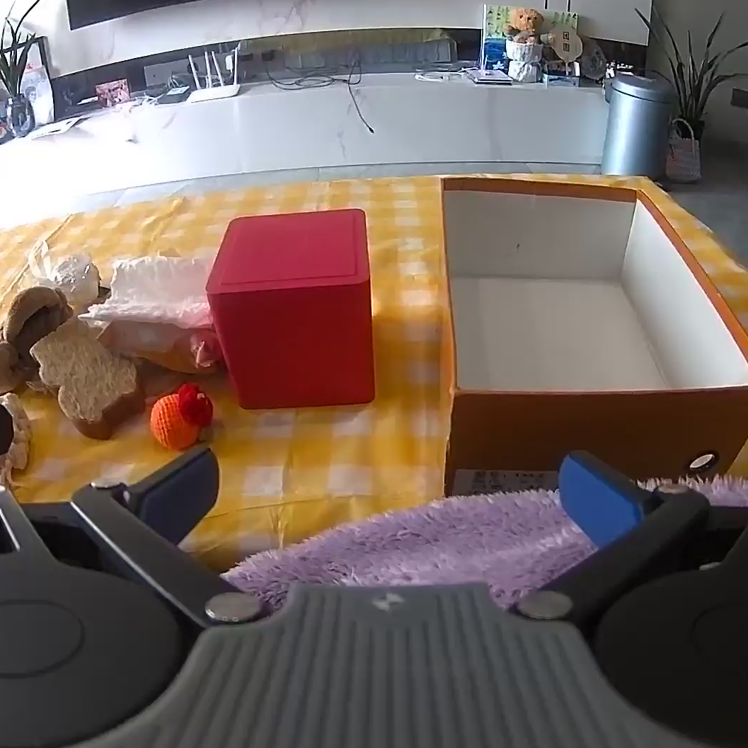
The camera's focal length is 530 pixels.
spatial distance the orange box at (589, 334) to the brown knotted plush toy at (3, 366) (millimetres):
567
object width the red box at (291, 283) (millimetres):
114
